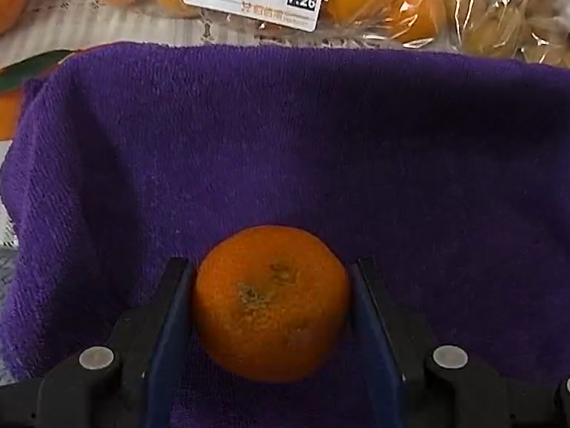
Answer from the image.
If you swept your gaze across the photo from one side edge to the other, which edge, right or left, should you start from to reach the purple towel at x=391, y=159 as early as possible?
Answer:
right
On a centred gripper, which side is a bumper pad against the purple towel at x=391, y=159 least needed, left or right?
Answer:
left
